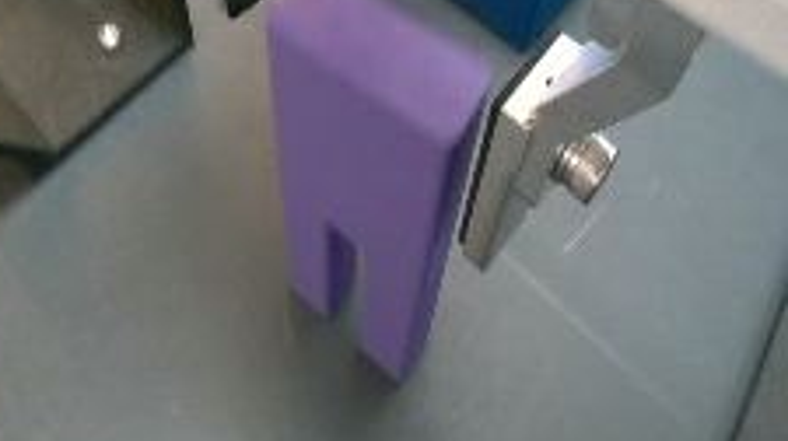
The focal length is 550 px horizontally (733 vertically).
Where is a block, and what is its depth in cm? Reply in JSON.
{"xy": [379, 110], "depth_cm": 12.2}
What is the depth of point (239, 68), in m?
0.264
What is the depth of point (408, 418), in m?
0.189
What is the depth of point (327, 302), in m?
0.200
